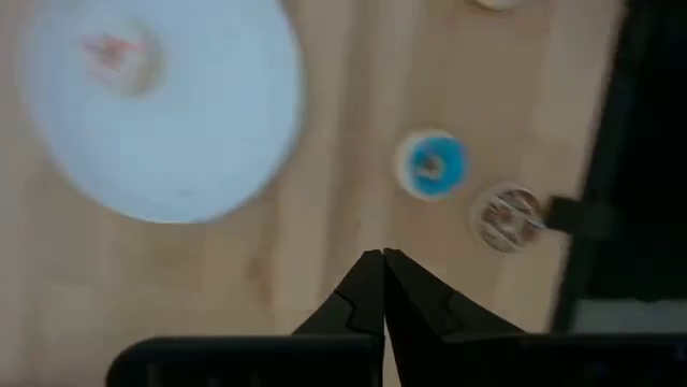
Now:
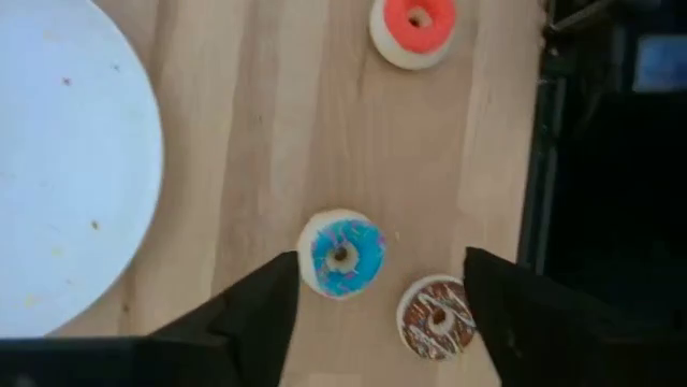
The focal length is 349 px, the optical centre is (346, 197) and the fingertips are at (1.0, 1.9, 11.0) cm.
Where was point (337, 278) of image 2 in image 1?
[426, 182]
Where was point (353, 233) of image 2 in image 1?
[441, 148]
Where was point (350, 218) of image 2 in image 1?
[439, 135]
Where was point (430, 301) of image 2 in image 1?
[503, 205]
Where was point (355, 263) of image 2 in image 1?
[441, 173]
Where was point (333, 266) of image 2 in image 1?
[424, 173]
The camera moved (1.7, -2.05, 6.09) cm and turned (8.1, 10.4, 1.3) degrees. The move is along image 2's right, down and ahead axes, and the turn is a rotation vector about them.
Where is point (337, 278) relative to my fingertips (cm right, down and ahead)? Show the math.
Match in image 1: (426, 182)
Lens distortion: small
Corrected for the turn = (426, 182) rotated by (-8.1, -10.4, -1.3) degrees = (362, 230)
Disparity in y = 230 - 278 = -48 px
Pixels from centre = 230 - 197 = 33 px
Depth = (focal length * move down - pixels from centre * move ahead) / disparity = (349 * (-2.05) - 33 * 6.09) / (-48) = (-715.45 - 200.97) / (-48) = -916.42 / (-48) = 19.1 cm
Right of the camera = (x - centre x) * depth / focal length = (337 - 346) * 19.1 / 349 = -0.5 cm
Down from the camera = (y - centre y) * depth / focal length = (278 - 197) * 19.1 / 349 = 4.4 cm
From the fingertips = (right, down, depth) - fingertips = (-0.5, 4.4, 19.1) - (1.0, 1.9, 11.0) = (-1.5, 2.5, 8.1) cm
Would closing now pinch that exact spot? no
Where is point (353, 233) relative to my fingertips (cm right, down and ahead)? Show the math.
Match in image 1: (441, 148)
Lens distortion: small
Corrected for the turn = (441, 148) rotated by (-8.1, -10.4, -1.3) degrees = (374, 197)
Disparity in y = 197 - 233 = -36 px
Pixels from centre = 197 - 197 = 0 px
Depth = (focal length * move down - pixels from centre * move ahead) / disparity = (349 * (-2.05) - 0 * 6.09) / (-36) = (-715.45 - 0) / (-36) = -715.45 / (-36) = 19.9 cm
Right of the camera = (x - centre x) * depth / focal length = (353 - 346) * 19.9 / 349 = 0.4 cm
Down from the camera = (y - centre y) * depth / focal length = (233 - 197) * 19.9 / 349 = 2.1 cm
From the fingertips = (right, down, depth) - fingertips = (0.4, 2.1, 19.9) - (1.0, 1.9, 11.0) = (-0.6, 0.2, 8.9) cm
Would closing now pinch that exact spot? no
